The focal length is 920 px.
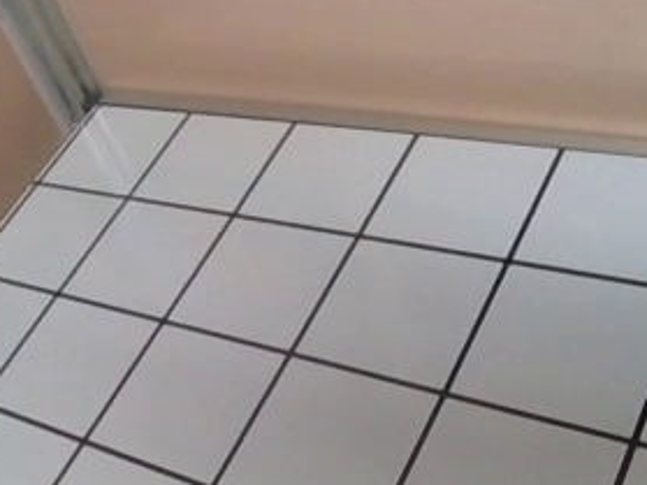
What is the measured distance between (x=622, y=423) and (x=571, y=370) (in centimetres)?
4.1

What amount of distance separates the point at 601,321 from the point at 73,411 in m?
0.324

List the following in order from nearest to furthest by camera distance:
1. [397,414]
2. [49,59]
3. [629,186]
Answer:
[397,414]
[629,186]
[49,59]

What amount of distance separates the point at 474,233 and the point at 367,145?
124mm

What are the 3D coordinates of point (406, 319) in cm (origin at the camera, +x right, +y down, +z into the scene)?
(4.9, 4.7, 56.2)

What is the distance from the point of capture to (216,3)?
0.724 meters

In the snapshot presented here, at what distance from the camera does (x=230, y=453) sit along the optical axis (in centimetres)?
52.3

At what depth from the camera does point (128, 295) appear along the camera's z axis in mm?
637

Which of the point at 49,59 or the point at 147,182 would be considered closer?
the point at 147,182

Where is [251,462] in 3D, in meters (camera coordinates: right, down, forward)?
(-0.041, 0.126, 0.515)

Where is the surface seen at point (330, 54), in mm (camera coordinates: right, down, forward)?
(3, -137, 711)

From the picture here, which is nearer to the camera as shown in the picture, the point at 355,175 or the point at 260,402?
the point at 260,402

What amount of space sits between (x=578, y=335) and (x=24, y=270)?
1.322 ft

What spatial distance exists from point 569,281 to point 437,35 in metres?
0.202

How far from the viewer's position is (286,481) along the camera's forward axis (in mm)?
501

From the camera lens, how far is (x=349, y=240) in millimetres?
622

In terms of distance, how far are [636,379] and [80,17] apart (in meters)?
0.554

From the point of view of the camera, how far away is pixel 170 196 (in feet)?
2.304

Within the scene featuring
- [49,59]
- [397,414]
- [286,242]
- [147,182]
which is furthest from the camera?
[49,59]

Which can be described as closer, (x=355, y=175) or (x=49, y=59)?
(x=355, y=175)

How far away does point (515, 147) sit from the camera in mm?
643

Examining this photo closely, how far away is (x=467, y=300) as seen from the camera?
0.561 metres

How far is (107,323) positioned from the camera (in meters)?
0.622
